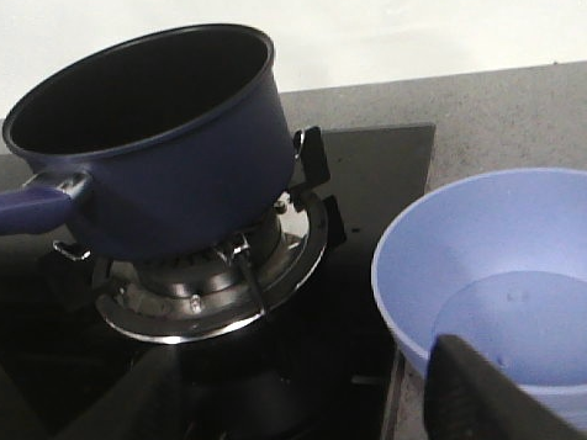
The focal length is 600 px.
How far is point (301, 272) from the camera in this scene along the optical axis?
0.406 metres

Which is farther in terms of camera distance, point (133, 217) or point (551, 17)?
point (551, 17)

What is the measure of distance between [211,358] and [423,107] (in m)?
0.316

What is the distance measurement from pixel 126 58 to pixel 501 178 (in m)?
0.275

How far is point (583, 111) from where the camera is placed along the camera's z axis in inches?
19.32

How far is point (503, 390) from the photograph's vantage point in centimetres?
9.0

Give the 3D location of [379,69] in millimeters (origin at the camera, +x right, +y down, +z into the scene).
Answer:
(88, -154, 618)

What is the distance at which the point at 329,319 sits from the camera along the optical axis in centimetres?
37.6

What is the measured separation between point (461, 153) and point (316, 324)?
20.7cm

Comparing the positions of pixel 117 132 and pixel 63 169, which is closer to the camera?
pixel 63 169

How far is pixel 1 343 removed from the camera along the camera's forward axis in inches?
17.22

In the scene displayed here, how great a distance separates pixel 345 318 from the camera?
37.3cm

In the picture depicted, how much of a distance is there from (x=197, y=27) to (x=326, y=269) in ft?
0.638

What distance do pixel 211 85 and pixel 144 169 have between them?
0.470ft

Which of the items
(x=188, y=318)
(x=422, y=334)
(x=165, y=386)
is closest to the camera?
(x=165, y=386)

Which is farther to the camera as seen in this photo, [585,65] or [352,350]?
[585,65]

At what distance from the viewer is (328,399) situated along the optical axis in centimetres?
32.8

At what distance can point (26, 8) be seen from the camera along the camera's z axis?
2.158 feet

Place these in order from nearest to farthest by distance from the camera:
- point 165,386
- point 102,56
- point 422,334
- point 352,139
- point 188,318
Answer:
point 165,386 < point 422,334 < point 188,318 < point 102,56 < point 352,139

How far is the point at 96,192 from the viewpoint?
0.330 m

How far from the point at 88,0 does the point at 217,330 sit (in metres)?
0.423

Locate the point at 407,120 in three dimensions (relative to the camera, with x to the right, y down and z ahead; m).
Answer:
(0.104, -0.091, 0.549)

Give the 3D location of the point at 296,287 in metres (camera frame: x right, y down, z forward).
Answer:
(0.002, 0.045, 0.396)
